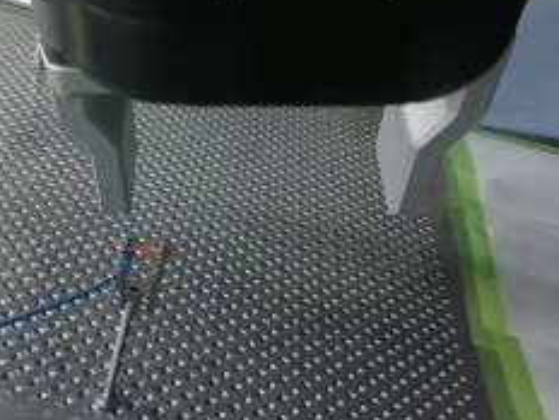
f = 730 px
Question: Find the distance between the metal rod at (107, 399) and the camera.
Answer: 565mm or so.

